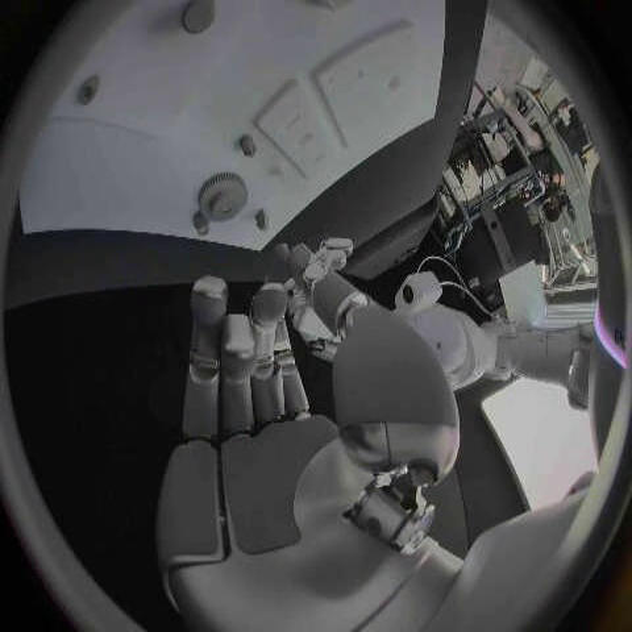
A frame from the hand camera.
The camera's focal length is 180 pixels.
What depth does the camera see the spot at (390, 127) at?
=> 7.1 inches or so.
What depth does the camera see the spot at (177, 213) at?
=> 6.4 inches or so.
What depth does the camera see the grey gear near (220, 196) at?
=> 6.6 inches or so.
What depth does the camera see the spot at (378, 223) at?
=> 21.2 inches or so.
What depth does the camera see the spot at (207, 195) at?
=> 6.2 inches or so.
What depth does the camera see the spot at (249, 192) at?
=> 8.0 inches or so.
